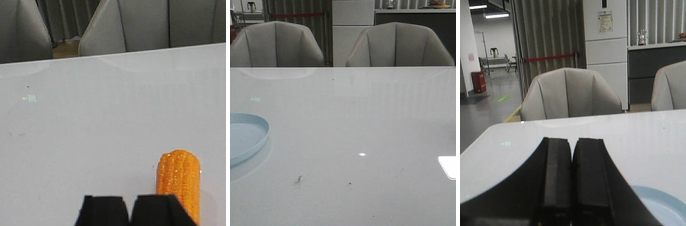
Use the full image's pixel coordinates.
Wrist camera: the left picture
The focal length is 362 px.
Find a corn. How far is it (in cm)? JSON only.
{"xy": [179, 181], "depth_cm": 34.9}
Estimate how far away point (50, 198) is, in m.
0.417
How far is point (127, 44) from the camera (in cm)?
103.5
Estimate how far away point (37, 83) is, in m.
0.773
